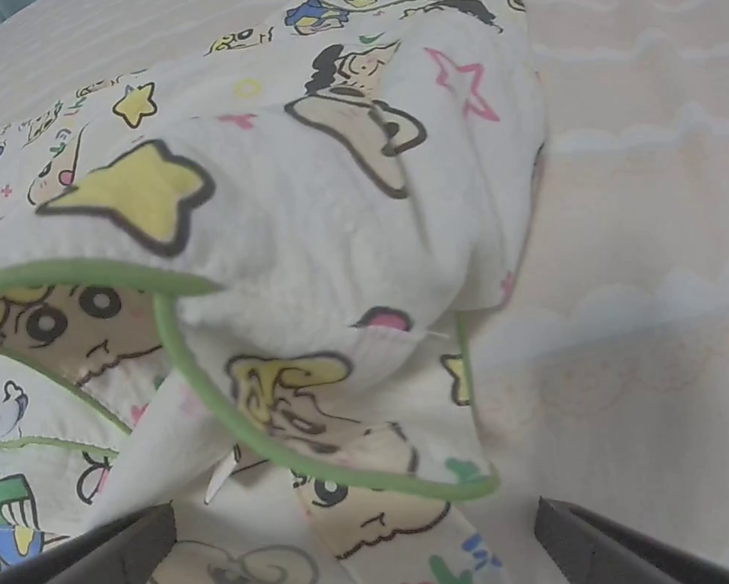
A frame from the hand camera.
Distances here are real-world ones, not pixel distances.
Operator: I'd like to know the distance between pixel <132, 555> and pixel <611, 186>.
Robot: Approximately 18.4cm.
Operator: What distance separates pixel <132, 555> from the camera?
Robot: Approximately 6.1cm.
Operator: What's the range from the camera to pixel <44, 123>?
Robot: Approximately 20.1cm.
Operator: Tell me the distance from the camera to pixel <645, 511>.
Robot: Approximately 7.6cm.
